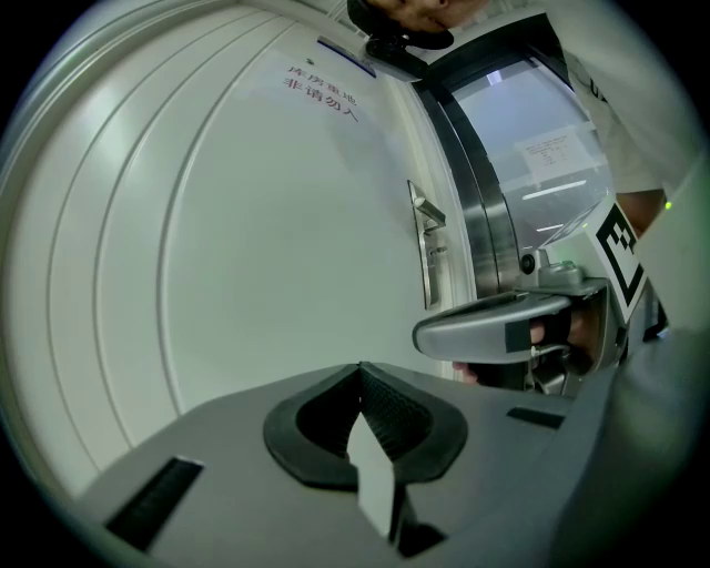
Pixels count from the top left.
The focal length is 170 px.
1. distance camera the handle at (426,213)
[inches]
About 11.2 in.
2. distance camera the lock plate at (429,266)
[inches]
About 14.4 in.
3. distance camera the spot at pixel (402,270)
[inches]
About 12.3 in.
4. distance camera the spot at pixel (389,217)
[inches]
About 12.1 in.
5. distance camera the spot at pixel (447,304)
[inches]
About 15.5 in.
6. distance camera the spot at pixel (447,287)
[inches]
About 15.6 in.
